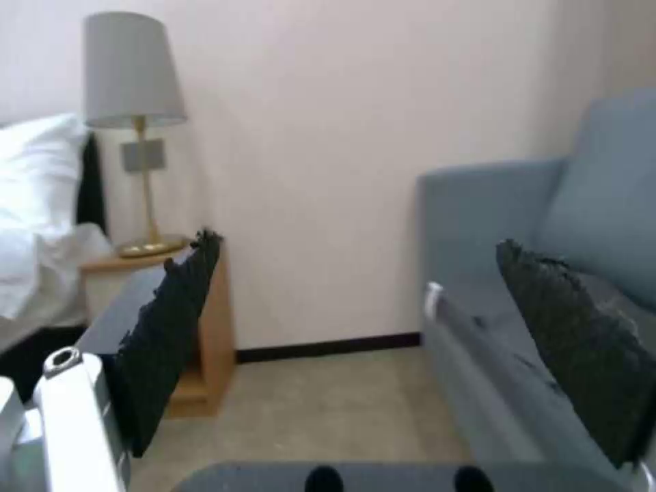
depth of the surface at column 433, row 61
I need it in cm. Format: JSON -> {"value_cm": 133}
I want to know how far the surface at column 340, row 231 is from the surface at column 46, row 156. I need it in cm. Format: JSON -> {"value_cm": 112}
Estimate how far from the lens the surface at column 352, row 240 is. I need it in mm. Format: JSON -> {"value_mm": 1424}
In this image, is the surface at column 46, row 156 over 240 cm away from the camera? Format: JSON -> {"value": false}
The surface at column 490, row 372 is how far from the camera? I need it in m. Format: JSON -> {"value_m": 0.70}
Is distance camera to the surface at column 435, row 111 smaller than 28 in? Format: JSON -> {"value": false}
